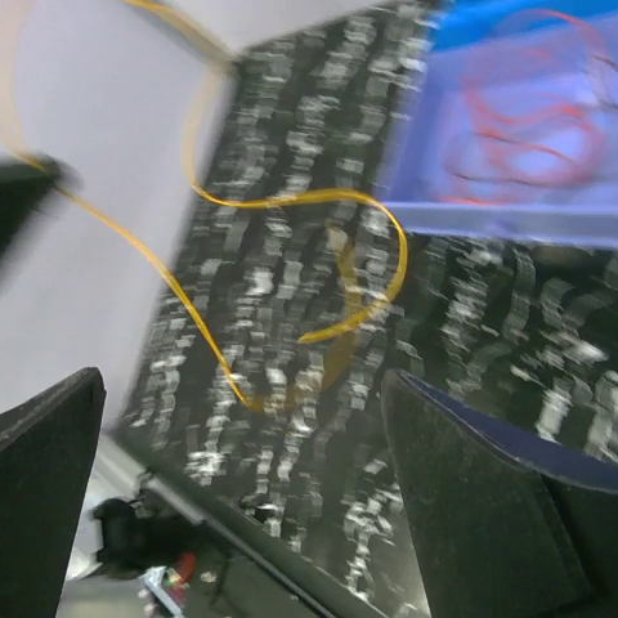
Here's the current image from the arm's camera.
Q1. How far away from the fingertips is the blue box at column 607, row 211 in millimeters? Just the number.
A1. 349

